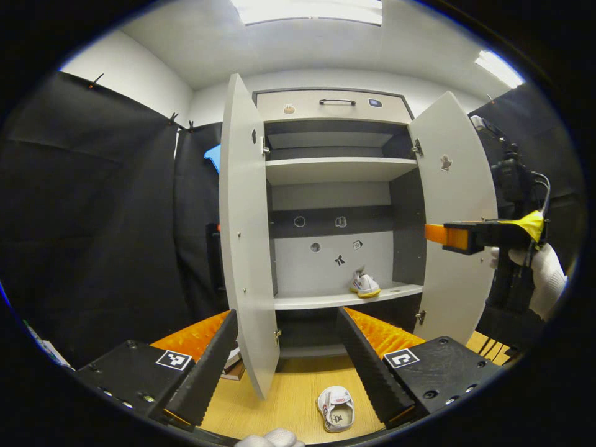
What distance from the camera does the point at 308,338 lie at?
567mm

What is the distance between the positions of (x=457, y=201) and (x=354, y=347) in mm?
470

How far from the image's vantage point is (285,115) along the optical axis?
0.53m

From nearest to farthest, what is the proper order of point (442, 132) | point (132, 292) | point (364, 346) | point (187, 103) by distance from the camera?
point (364, 346)
point (442, 132)
point (132, 292)
point (187, 103)

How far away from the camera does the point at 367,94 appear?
1.797ft

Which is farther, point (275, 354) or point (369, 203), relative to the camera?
point (369, 203)

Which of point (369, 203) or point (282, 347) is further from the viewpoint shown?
point (369, 203)

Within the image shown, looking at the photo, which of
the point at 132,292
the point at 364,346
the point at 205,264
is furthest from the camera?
the point at 205,264

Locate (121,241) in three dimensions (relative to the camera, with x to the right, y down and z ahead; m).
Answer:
(-0.799, 0.087, 0.638)

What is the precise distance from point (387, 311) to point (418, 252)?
1.072ft

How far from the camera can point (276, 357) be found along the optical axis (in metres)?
0.41

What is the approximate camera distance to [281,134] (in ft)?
2.08

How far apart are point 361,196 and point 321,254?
291 mm

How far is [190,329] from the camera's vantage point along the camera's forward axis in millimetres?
100

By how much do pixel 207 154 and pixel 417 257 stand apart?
1221 mm

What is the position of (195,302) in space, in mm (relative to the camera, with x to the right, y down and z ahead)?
(-588, 515, 957)

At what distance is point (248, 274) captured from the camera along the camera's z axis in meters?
0.30

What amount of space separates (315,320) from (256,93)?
96.3cm

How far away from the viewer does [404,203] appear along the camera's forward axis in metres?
0.64

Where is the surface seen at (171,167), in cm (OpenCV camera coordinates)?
(-76.8, -39.4, 98.7)

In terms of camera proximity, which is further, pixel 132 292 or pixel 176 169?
pixel 176 169

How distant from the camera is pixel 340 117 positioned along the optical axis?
534 millimetres

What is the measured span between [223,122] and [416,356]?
0.35 meters
